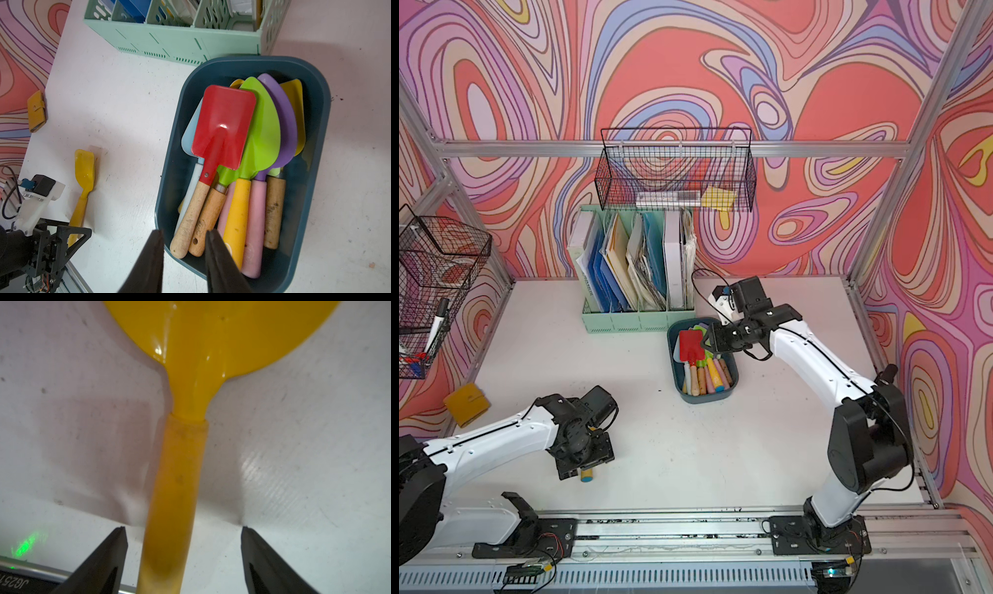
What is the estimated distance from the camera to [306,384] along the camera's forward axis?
0.069 metres

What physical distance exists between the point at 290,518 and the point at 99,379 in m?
0.124

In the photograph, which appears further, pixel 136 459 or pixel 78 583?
pixel 136 459

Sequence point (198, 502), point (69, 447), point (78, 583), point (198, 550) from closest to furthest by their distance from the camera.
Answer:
point (78, 583)
point (69, 447)
point (198, 502)
point (198, 550)

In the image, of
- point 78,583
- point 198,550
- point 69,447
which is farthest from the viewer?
point 198,550

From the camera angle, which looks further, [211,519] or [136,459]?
[211,519]

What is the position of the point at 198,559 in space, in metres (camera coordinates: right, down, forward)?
(0.002, 0.078, 0.122)

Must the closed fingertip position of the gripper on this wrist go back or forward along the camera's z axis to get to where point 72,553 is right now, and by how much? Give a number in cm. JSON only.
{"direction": "forward", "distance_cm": 1.9}

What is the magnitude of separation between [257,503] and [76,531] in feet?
0.384

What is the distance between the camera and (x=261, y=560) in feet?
0.246

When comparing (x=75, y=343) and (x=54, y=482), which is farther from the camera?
(x=54, y=482)

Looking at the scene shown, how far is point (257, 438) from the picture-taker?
0.079 meters

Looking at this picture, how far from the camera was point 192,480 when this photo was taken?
65 mm

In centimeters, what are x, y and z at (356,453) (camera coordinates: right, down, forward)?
(7.6, 0.2, 8.5)

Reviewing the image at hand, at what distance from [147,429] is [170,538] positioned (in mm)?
46

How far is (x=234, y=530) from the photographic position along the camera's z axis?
0.357 ft

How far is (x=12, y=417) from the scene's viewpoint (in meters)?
0.067

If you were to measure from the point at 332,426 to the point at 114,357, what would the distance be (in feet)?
0.317

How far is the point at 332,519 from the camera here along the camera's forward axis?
107 millimetres

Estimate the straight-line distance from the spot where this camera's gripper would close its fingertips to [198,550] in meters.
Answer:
0.030

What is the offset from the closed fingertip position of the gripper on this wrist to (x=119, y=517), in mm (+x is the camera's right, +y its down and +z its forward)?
(-39, -9, 3)

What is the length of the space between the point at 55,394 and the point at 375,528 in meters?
0.190

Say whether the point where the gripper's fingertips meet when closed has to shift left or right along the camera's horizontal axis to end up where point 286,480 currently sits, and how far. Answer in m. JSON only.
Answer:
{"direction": "right", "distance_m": 0.056}

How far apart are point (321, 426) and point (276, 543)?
79 mm

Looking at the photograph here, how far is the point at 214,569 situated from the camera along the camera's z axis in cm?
12.8

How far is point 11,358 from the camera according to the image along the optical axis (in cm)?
5.7

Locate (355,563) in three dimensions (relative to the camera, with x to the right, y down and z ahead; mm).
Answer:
(115, 79, 130)
